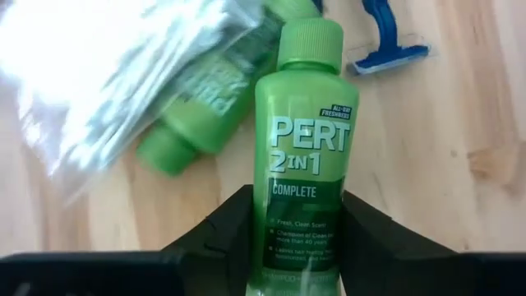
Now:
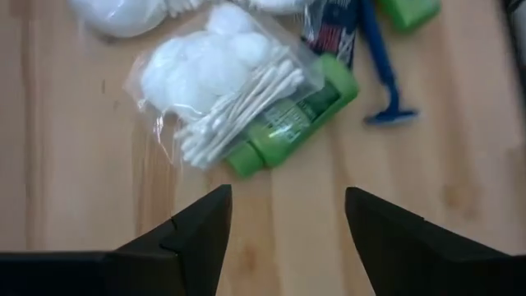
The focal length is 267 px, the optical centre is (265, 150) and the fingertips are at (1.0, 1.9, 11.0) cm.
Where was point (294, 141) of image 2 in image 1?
[229, 113]
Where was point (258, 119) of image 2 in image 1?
[170, 91]
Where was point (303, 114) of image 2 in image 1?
[235, 69]
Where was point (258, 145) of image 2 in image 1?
[175, 128]
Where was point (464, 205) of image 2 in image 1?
[502, 176]
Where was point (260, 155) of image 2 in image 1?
[182, 141]
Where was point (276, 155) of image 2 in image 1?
[205, 137]
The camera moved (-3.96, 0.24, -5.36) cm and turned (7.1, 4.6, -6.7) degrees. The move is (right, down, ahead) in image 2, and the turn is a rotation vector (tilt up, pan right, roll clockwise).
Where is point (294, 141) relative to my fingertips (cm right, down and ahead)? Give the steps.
Same point in image 1: (229, 113)
Lens distortion: small
Corrected for the turn = (229, 113) rotated by (-7.1, -4.6, 6.7) degrees = (210, 141)
Disparity in x = 210 − 294 = -84 px
Pixels from centre = 210 − 265 = -55 px
Depth = (focal length × move right − pixels from centre × move ahead) ÷ disparity = (267 × (-3.96) − (-55) × (-5.36)) ÷ (-84) = (-1057.32 − 294.8) ÷ (-84) = -1352.12 ÷ (-84) = 16.1 cm
Right of the camera = (x − centre x) × depth ÷ focal length = (294 − 265) × 16.1 ÷ 267 = 1.7 cm
Down from the camera = (y − centre y) × depth ÷ focal length = (141 − 150) × 16.1 ÷ 267 = -0.5 cm
Offset = (right, down, depth) − fingertips = (1.7, -0.5, 16.1) − (1.0, 1.9, 11.0) = (0.7, -2.4, 5.1) cm
Would the fingertips close on that exact spot? no
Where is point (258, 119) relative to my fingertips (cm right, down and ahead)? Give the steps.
Same point in image 1: (170, 91)
Lens distortion: small
Corrected for the turn = (170, 91) rotated by (-7.1, -4.6, 6.7) degrees = (153, 112)
Disparity in x = 153 − 258 = -105 px
Pixels from centre = 153 − 265 = -112 px
Depth = (focal length × move right − pixels from centre × move ahead) ÷ disparity = (267 × (-3.96) − (-112) × (-5.36)) ÷ (-105) = (-1057.32 − 600.32) ÷ (-105) = -1657.64 ÷ (-105) = 15.8 cm
Right of the camera = (x − centre x) × depth ÷ focal length = (258 − 265) × 15.8 ÷ 267 = -0.4 cm
Down from the camera = (y − centre y) × depth ÷ focal length = (119 − 150) × 15.8 ÷ 267 = -1.8 cm
Offset = (right, down, depth) − fingertips = (-0.4, -1.8, 15.8) − (1.0, 1.9, 11.0) = (-1.4, -3.7, 4.8) cm
Would the fingertips close on that exact spot? no
